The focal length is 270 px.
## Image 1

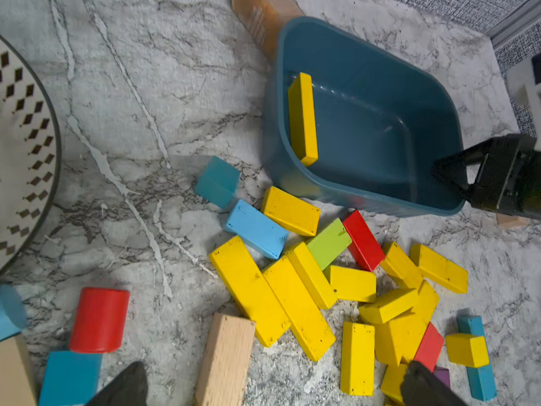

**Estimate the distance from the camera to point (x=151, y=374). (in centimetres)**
19.3

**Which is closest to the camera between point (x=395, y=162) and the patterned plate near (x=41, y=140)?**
patterned plate near (x=41, y=140)

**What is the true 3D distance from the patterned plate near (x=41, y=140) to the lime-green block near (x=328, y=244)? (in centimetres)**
23.7

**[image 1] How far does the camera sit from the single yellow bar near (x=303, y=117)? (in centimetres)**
26.9

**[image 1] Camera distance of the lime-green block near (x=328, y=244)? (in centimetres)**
26.9

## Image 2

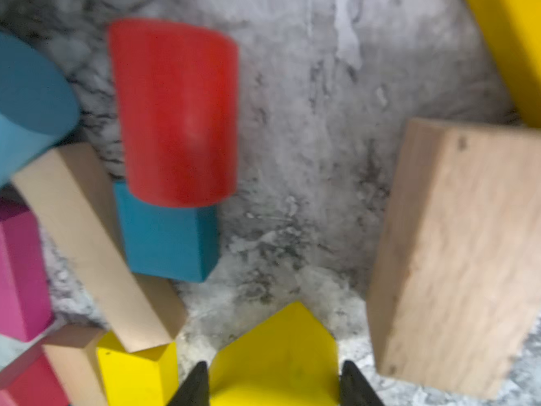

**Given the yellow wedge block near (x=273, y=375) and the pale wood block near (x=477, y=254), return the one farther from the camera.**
yellow wedge block

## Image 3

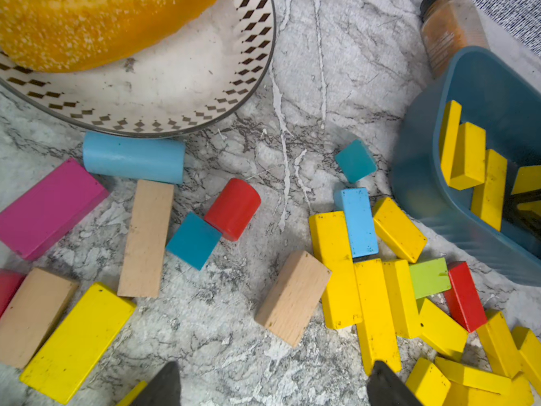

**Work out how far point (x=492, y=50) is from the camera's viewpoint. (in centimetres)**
37.3

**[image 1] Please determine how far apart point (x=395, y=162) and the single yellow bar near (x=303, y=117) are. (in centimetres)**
16.0

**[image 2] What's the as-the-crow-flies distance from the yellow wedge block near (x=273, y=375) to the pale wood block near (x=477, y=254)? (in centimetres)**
6.5

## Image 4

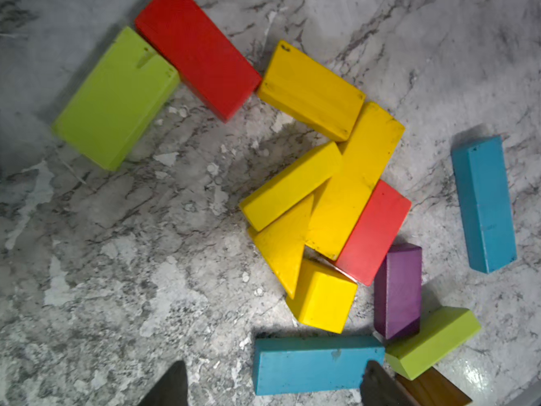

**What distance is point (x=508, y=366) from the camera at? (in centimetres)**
22.5

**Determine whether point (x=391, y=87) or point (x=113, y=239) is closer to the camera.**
point (x=113, y=239)

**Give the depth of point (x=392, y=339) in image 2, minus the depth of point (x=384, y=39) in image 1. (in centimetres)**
-35.6

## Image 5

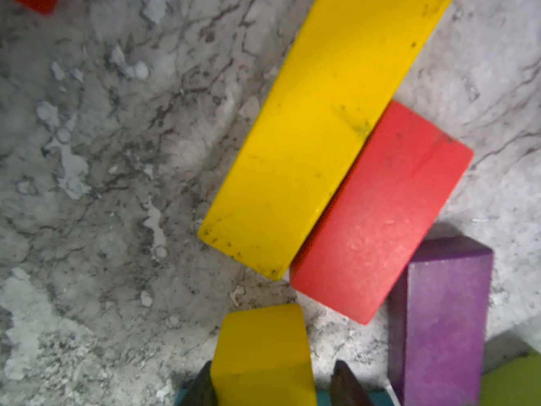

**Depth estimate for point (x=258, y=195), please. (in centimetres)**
7.7

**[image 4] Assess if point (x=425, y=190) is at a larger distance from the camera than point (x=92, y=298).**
yes

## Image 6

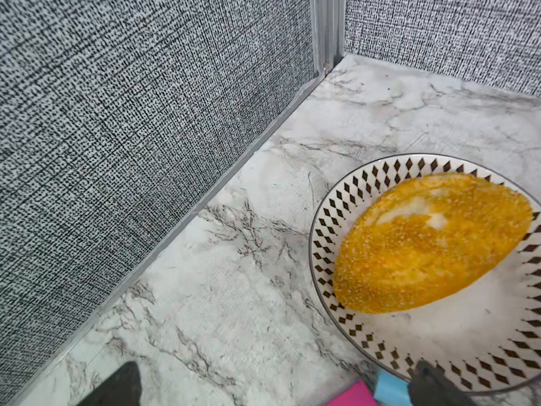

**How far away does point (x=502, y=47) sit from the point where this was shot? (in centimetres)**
36.7

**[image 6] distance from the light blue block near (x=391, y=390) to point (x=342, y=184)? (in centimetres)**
17.1

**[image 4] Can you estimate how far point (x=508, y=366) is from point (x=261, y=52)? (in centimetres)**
30.2

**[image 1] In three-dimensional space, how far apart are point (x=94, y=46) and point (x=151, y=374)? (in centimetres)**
25.1

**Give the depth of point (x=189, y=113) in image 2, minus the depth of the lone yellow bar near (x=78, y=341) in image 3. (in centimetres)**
-9.9

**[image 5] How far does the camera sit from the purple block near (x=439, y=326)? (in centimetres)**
8.8

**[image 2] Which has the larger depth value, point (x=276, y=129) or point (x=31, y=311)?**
point (x=31, y=311)

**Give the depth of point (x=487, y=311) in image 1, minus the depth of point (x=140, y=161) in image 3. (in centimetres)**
19.3

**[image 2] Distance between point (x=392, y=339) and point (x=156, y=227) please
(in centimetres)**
7.2

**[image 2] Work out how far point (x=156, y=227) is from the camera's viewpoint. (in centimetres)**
8.4

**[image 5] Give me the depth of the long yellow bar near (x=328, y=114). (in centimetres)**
7.3

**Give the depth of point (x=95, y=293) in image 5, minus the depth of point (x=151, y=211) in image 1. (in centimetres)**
-12.3

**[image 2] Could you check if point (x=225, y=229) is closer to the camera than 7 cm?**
no

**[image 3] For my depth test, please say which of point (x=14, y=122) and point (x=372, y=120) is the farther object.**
point (x=372, y=120)

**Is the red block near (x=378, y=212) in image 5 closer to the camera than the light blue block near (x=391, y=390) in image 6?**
yes

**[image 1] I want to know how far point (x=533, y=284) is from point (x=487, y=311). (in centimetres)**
14.6

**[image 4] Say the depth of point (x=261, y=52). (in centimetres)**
16.0

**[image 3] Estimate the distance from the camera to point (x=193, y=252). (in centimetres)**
18.9

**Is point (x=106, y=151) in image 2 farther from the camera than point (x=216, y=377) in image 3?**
no

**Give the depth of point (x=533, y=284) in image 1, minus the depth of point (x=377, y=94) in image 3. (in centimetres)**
14.6

